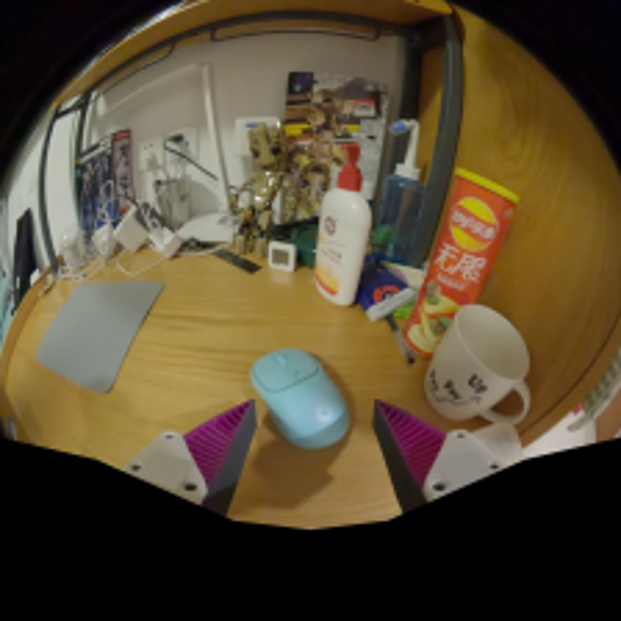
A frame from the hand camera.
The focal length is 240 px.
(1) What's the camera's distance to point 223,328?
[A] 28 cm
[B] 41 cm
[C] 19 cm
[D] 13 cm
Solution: [A] 28 cm
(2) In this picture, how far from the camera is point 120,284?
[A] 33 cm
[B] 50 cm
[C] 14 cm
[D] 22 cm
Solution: [A] 33 cm
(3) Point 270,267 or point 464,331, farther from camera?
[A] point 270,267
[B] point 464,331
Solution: [A] point 270,267
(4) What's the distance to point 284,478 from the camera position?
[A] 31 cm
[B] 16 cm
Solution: [B] 16 cm
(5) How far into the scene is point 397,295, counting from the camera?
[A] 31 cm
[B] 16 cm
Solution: [A] 31 cm
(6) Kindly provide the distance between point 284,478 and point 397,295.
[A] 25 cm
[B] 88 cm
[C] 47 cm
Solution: [A] 25 cm
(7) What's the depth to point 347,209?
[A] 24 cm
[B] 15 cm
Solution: [A] 24 cm
